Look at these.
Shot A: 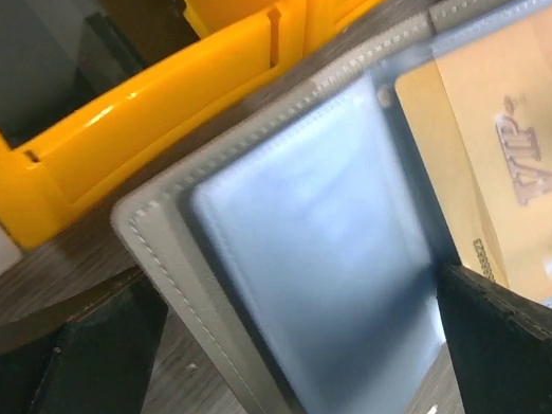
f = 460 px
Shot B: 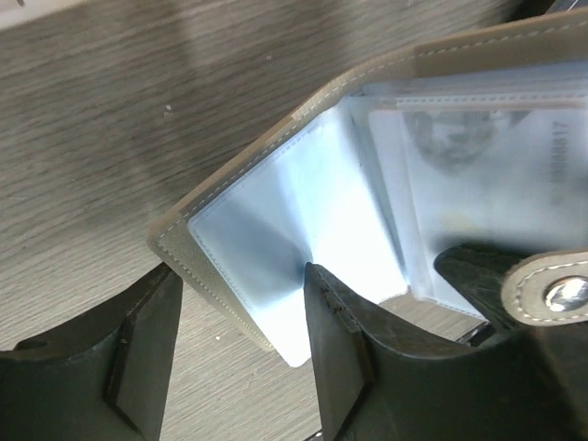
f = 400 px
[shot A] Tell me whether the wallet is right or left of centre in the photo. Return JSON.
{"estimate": "right"}

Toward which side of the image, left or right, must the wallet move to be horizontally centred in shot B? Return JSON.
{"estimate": "left"}

